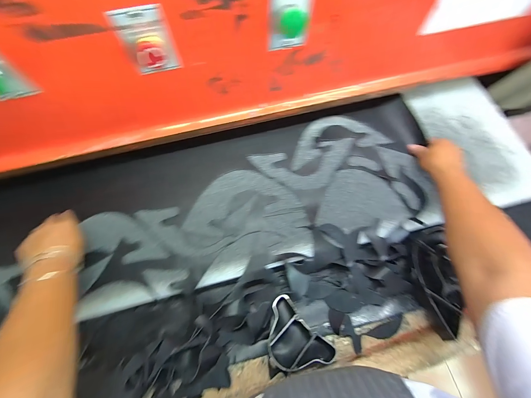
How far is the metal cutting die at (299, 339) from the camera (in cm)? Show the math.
Opposite edges: (286, 294), (286, 373)
Actual size ≈ 14.6 cm
Size in the image = 373 − 294 = 79 px
Focal length ≈ 230 px
Depth = focal length × actual size ÷ size in the image = 230 × 14.6 ÷ 79 = 42.5 cm
